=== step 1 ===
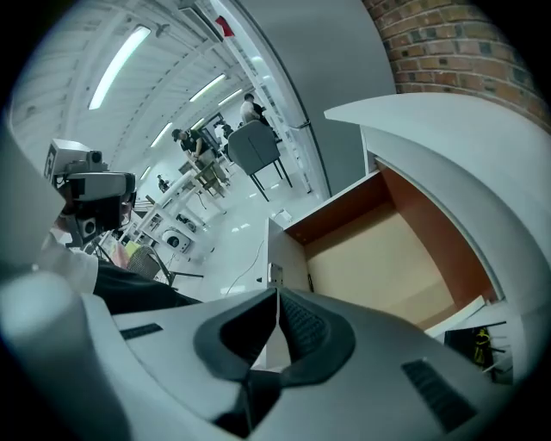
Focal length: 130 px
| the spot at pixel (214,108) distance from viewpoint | 3390 mm |
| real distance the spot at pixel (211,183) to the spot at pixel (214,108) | 3369 mm |
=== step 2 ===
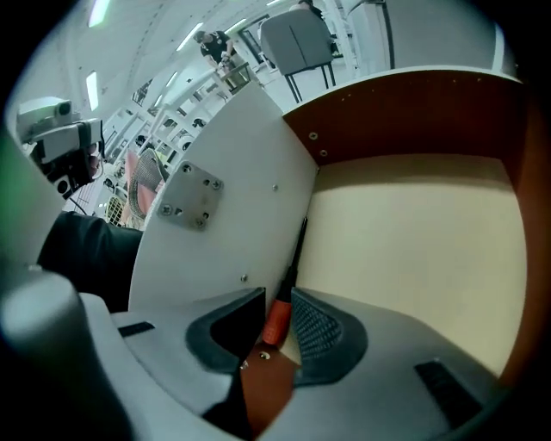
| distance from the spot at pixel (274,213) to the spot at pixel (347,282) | 104 mm |
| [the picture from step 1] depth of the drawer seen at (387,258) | 224 mm |
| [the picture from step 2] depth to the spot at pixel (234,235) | 109 mm |
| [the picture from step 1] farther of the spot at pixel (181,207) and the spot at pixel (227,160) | The spot at pixel (227,160) |
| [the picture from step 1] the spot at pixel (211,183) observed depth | 2435 mm |
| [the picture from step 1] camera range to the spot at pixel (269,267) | 239 mm |
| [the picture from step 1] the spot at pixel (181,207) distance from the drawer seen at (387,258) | 1826 mm |
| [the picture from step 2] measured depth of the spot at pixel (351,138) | 135 mm |
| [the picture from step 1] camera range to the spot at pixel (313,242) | 385 mm |
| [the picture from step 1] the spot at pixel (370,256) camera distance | 254 mm |
